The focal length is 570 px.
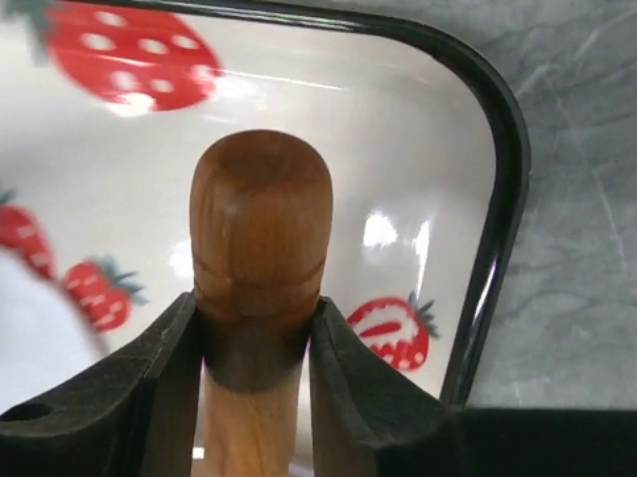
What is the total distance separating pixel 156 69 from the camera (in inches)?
7.60

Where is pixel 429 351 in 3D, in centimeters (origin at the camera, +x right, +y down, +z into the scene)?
(3.9, 4.0, 20.8)

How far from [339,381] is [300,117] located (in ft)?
0.385

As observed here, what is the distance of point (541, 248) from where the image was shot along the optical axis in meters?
0.186

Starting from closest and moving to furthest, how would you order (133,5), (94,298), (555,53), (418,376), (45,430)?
(45,430), (555,53), (133,5), (418,376), (94,298)

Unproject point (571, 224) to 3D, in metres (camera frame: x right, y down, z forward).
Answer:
(0.077, -0.004, 0.181)

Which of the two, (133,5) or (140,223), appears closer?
(133,5)

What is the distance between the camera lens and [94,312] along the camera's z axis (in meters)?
0.242

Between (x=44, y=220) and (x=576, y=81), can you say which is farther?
(x=44, y=220)

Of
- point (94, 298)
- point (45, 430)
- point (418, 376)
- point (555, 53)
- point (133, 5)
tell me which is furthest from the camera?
point (94, 298)

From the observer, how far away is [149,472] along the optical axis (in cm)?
7.4

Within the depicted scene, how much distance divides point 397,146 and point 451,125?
0.058ft

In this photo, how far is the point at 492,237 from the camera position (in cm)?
18.2

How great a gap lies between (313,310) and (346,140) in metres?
0.074

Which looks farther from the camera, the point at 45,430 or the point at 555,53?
the point at 555,53

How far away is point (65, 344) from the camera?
24.6cm

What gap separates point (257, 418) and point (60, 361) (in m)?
0.143

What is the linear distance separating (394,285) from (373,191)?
35 millimetres

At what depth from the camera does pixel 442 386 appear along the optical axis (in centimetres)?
21.1

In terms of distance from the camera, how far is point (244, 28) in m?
0.181

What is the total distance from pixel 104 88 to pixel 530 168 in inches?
5.74

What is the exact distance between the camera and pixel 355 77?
0.178 metres

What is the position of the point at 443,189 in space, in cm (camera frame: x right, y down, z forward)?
(3.9, -1.6, 18.5)
